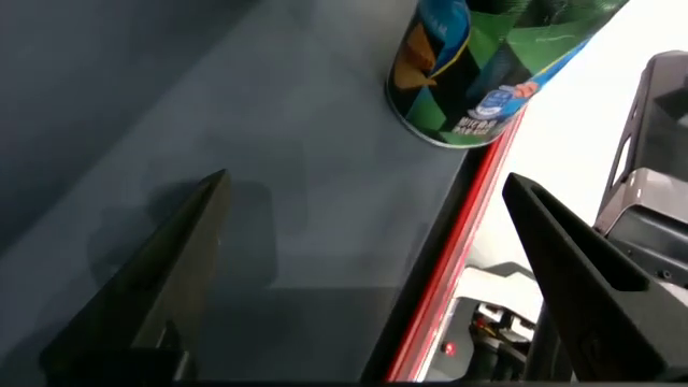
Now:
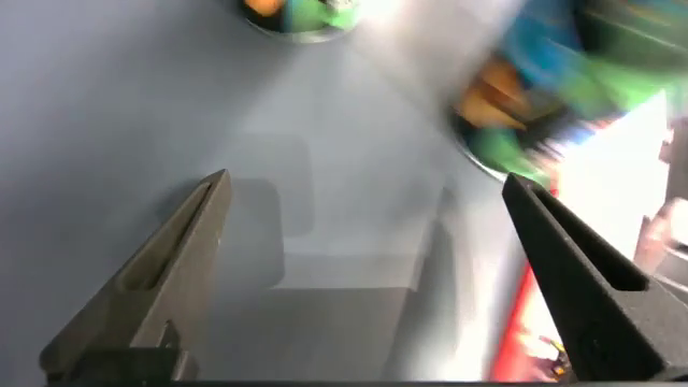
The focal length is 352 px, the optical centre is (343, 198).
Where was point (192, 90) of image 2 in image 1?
[150, 41]
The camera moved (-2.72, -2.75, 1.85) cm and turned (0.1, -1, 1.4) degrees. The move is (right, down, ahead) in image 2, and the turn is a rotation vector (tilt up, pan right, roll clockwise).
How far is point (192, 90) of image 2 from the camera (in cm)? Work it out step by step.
In image 1: (150, 41)
Lens distortion: small
Corrected for the turn = (150, 41) rotated by (-0.1, 1, -1.4) degrees = (154, 48)
Disparity in y = 48 − 90 = -42 px
Pixels from centre = 48 − 198 = -150 px
Depth = (focal length × move down − pixels from centre × move ahead) ÷ disparity = (352 × (-2.75) − (-150) × 1.85) ÷ (-42) = (-968 − (-277.5)) ÷ (-42) = -690.5 ÷ (-42) = 16.4 cm
